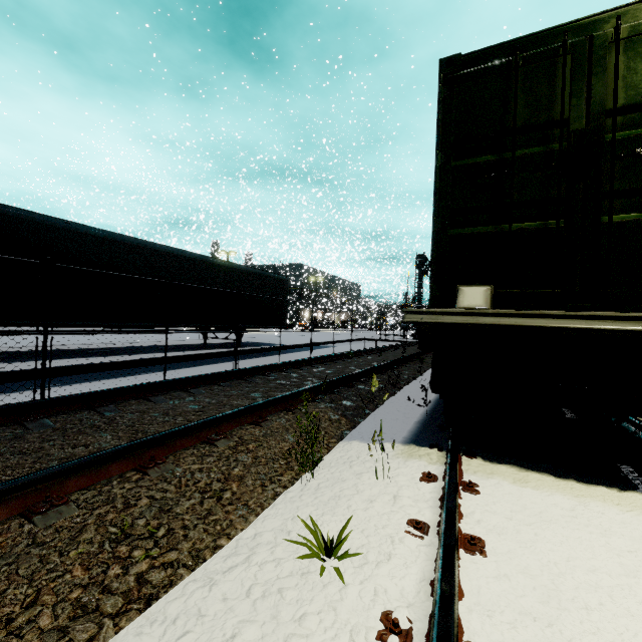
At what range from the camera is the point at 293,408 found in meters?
4.50

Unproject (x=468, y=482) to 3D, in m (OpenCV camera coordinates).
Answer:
(1.14, 1.24, 2.47)

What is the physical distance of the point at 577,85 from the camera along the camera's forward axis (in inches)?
114

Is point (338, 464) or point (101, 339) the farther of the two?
point (101, 339)

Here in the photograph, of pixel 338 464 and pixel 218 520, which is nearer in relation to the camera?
pixel 218 520

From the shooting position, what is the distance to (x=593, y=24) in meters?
2.85

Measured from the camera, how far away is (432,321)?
293cm

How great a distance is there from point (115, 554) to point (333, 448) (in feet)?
6.94

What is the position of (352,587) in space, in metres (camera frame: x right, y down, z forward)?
(0.15, 1.23, 1.48)

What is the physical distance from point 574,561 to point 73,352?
1238cm

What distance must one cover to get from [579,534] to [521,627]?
1009mm

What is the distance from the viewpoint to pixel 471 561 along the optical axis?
5.56ft

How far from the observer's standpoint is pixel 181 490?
2420mm

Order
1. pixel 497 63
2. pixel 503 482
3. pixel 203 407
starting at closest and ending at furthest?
pixel 503 482
pixel 497 63
pixel 203 407

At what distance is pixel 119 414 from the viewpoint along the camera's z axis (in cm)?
409

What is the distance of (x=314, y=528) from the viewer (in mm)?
1854

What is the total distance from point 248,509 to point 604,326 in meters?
2.96

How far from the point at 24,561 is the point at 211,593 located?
3.33 feet

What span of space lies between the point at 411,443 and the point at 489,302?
1.62m

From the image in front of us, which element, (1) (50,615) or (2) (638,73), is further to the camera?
(2) (638,73)

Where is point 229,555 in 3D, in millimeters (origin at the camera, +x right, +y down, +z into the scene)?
(-531, 1354, 1855)

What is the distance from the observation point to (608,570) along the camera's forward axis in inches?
67.4

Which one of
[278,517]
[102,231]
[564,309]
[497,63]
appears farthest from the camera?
[102,231]
